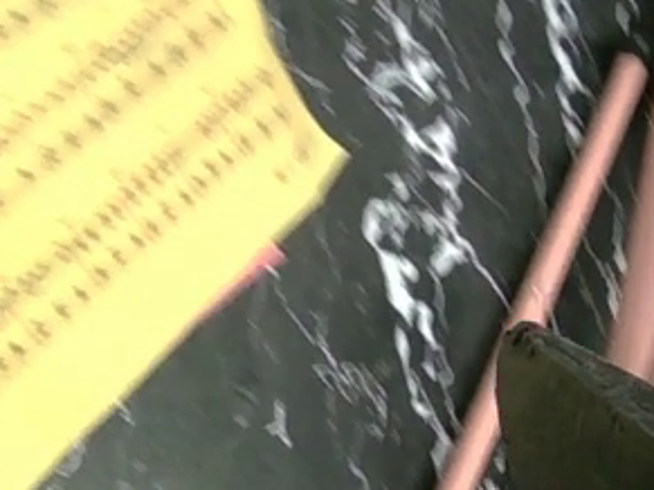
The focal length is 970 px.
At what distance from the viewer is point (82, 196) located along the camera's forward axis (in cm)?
31.8

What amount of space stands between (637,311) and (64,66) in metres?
0.27

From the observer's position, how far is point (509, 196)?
0.47 m

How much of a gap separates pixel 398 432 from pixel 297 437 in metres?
0.05

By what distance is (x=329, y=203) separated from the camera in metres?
0.41

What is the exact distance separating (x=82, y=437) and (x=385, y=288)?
5.76 inches

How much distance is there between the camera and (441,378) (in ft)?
1.40

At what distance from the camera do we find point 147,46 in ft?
1.11

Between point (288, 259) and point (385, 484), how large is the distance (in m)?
0.10

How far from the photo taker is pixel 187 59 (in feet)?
1.14

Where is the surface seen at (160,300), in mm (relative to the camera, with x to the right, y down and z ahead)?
(-58, 19, 333)

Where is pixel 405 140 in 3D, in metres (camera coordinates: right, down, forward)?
(0.034, -0.047, 0.437)

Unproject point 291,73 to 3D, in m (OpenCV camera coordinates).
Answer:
(-0.016, -0.073, 0.409)

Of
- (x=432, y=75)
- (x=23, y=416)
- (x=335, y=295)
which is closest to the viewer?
(x=23, y=416)

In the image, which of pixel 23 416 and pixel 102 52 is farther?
pixel 102 52

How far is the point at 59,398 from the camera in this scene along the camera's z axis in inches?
12.04

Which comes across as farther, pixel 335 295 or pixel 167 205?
pixel 335 295

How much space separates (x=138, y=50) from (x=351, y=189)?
0.12 m

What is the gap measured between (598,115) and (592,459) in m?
0.40

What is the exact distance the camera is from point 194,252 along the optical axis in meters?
0.34

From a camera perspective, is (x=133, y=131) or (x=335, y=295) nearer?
(x=133, y=131)

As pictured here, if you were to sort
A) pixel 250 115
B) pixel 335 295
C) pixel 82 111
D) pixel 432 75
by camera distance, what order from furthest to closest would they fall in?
pixel 432 75, pixel 335 295, pixel 250 115, pixel 82 111

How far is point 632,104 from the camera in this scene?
1.647ft
